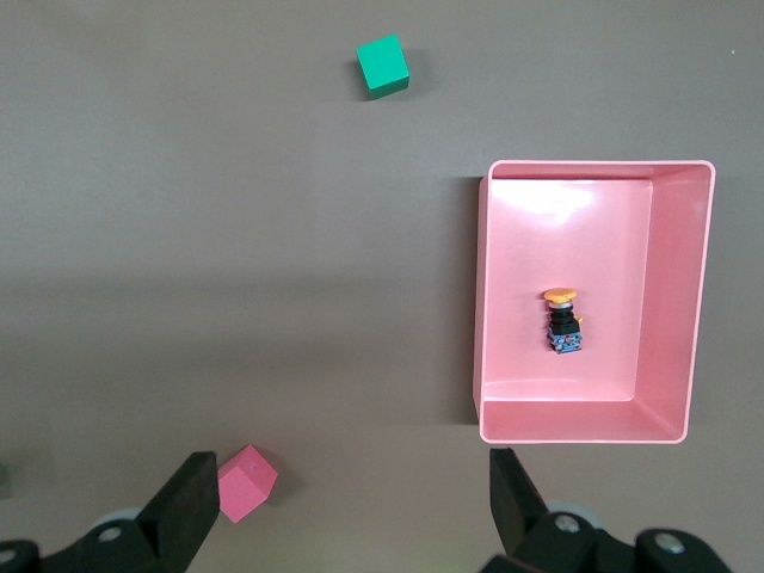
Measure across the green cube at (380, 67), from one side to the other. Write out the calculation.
Real span ≈ 5.0 cm
Edge pixels: (363, 73), (405, 60)
Span in pixels = √((405 - 363)² + (73 - 60)²) = 44 px
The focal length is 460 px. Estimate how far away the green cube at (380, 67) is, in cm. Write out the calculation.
Depth = focal length · real span / span in pixels = 460 · 5.0 / 44 = 52.3 cm
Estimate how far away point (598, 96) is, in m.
0.570
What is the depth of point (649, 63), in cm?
56.3
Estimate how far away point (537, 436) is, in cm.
54.8
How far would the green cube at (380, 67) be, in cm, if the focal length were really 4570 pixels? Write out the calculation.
Depth = focal length · real span / span in pixels = 4570 · 5.0 / 44 = 519.3 cm
